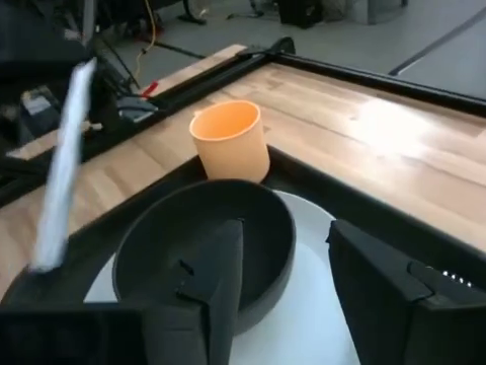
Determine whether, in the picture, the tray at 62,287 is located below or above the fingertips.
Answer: below
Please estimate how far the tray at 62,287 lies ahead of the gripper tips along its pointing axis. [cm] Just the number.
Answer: 20
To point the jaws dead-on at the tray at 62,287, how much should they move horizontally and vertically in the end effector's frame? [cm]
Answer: 23 left / 18 down
